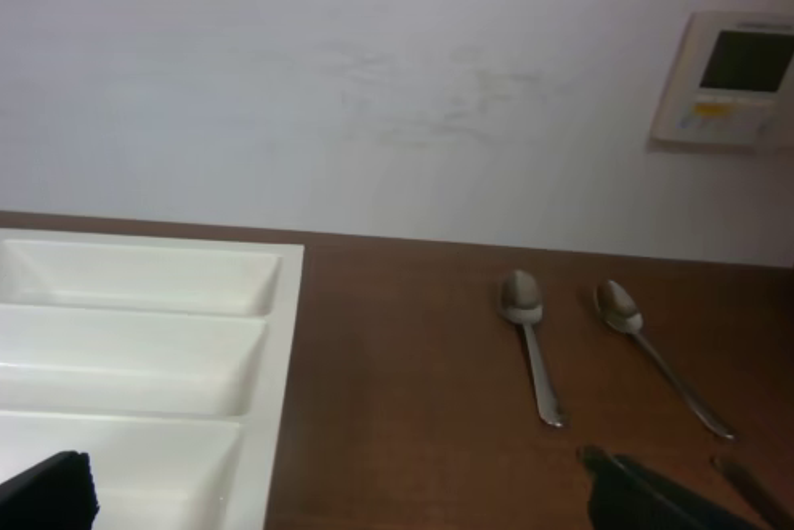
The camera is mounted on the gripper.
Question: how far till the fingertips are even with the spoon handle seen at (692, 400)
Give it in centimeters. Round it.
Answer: 25 centimetres

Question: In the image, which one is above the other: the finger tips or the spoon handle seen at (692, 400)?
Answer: the spoon handle seen at (692, 400)

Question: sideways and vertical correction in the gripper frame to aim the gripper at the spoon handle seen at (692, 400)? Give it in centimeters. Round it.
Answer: right: 27 centimetres, then down: 17 centimetres

